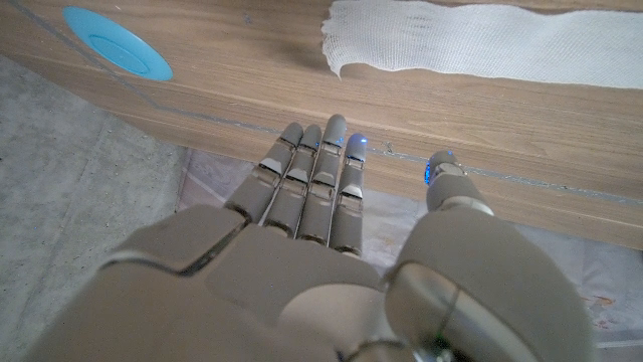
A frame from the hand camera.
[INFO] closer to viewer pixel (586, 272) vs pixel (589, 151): pixel (589, 151)
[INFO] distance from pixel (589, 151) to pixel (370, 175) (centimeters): 31.5
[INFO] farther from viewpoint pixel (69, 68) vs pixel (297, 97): pixel (69, 68)
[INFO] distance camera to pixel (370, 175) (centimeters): 49.3
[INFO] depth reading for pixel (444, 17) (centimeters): 13.9
